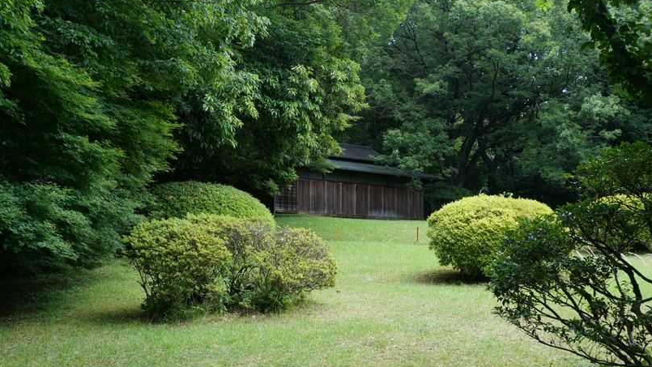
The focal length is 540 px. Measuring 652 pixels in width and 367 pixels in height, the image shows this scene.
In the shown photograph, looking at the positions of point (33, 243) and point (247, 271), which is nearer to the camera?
point (33, 243)

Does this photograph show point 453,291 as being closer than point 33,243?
No

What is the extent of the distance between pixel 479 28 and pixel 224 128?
19.7 metres

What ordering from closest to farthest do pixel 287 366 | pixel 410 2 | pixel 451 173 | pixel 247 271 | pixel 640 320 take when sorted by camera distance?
pixel 640 320 < pixel 287 366 < pixel 247 271 < pixel 410 2 < pixel 451 173

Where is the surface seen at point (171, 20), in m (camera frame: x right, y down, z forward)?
(-2.49, -2.63, 8.71)

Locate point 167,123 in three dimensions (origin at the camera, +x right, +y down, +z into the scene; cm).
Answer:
(-282, -107, 966)

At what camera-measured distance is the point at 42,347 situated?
6.31 metres

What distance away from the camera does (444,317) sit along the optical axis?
7.51 m

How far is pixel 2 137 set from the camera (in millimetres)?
7072

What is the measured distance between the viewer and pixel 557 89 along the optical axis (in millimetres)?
27117

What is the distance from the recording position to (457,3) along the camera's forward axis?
88.1ft

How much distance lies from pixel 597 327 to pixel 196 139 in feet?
39.6

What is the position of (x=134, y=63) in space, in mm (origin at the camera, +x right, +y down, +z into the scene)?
(-3045, -1908, 8614)

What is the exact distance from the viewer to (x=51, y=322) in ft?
25.4

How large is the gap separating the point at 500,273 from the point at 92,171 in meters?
5.93

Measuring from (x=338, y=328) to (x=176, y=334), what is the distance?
2010 millimetres

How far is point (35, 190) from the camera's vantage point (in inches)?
270

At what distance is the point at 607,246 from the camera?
12.6 ft

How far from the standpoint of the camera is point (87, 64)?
25.1 ft

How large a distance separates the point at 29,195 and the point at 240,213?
616 centimetres

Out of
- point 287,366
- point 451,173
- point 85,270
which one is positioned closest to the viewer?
point 287,366

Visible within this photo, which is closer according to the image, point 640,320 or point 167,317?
point 640,320

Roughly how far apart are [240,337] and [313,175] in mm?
19036
